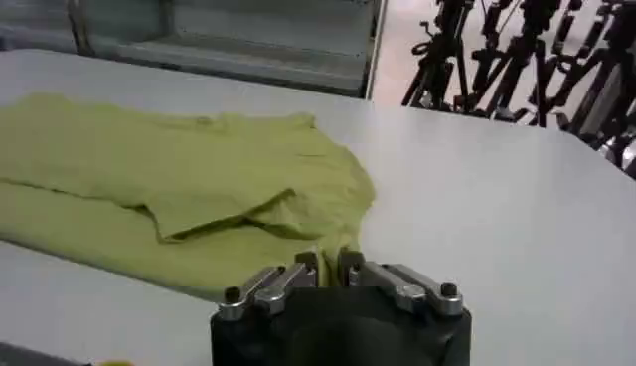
Seen from the camera, which is farther off, the point at (495, 256) or the point at (425, 49)?
The point at (425, 49).
Distance of the point at (2, 262) from the lens? A rough figure will do.
9 inches.
Would the point at (465, 156) be farther from the viewpoint than the point at (90, 158)? (Y/N)
Y.
Pick the farther one: the point at (514, 36) or the point at (584, 195).
The point at (514, 36).
